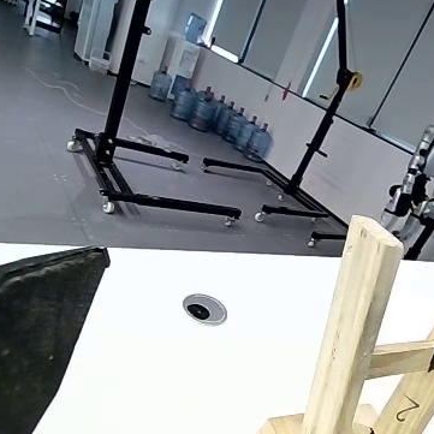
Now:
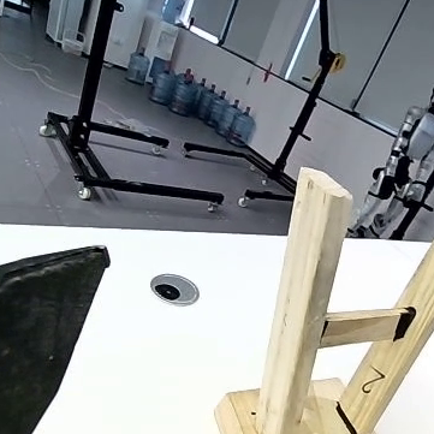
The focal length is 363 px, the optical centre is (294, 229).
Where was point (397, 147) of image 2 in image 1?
[414, 165]
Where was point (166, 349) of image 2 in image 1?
[199, 368]
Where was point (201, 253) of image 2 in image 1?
[228, 273]
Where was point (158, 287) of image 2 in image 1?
[189, 307]
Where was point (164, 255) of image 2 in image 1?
[193, 275]
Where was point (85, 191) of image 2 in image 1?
[109, 205]
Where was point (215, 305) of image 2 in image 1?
[246, 326]
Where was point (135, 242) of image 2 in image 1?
[165, 262]
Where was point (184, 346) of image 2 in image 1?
[215, 366]
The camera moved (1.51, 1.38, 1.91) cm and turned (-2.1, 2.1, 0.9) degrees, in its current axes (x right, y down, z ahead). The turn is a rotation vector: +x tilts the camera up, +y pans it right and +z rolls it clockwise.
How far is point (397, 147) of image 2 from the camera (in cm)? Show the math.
Same point in image 1: (414, 165)
Lens distortion: small
Without the rotation = (414, 165) rotated by (2.1, -2.1, -0.9) degrees = (399, 150)
Parallax in y = 150 - 147 = 3 px, too small to triangulate
Depth ~ 209.6 cm
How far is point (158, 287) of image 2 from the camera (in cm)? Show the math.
Same point in image 1: (189, 307)
Lens distortion: small
Without the rotation = (189, 307) rotated by (2.1, -2.1, -0.9) degrees = (176, 296)
Parallax in x = 176 - 158 = 18 px
Pixels from centre = 176 - 294 = -118 px
Depth = (focal length * move right - pixels from centre * move ahead) / parallax = (363 * 1.51 - (-118) * 1.91) / 18 = (548.13 - (-225.38)) / 18 = 773.51 / 18 = 43.0 cm
